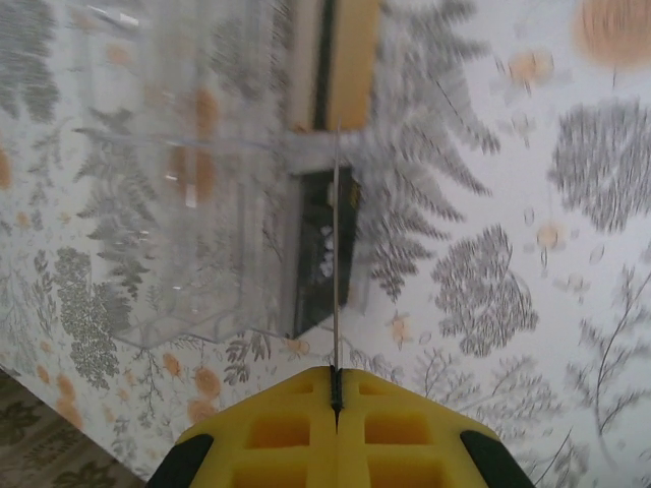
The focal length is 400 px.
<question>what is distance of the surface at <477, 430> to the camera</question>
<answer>Somewhere near 6.4 centimetres.</answer>
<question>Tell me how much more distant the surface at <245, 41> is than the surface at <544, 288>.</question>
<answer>3.0 centimetres.</answer>
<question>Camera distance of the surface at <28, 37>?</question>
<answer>Around 30.3 centimetres.</answer>
